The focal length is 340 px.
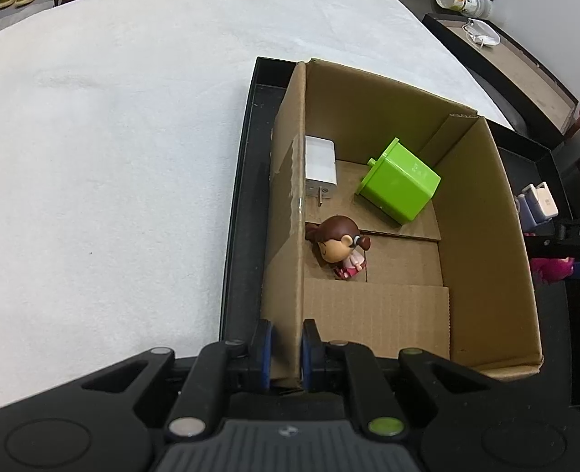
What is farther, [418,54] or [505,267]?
[418,54]

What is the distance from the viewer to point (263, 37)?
0.374 meters

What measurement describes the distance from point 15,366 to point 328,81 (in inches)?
12.06

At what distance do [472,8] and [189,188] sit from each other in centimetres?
84.5

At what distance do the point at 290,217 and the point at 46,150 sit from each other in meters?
0.250

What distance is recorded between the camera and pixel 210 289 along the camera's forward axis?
23.1cm

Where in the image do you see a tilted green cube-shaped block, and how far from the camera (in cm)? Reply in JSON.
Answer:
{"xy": [400, 180], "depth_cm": 24.2}

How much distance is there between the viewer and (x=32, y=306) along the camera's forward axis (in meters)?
0.192

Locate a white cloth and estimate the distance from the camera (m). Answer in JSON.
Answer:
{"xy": [85, 147], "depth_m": 0.257}

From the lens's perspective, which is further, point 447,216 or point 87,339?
point 447,216

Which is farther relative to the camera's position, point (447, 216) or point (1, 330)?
point (447, 216)

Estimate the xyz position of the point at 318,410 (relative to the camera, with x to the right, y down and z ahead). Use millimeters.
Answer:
(19, 111, 197)

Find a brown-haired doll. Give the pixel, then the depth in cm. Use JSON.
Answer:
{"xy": [338, 245], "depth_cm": 22.9}

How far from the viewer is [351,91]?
0.232 metres

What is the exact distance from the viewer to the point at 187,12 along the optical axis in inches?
14.66

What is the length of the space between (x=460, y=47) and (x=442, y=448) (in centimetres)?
67.6

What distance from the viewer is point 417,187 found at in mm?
239

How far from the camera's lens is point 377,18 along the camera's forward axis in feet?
1.528

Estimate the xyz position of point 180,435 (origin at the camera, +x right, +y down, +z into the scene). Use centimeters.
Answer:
(-2.1, 3.8, 5.5)

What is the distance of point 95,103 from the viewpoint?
28.0cm

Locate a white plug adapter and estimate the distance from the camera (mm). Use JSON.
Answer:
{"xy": [319, 161], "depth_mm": 260}
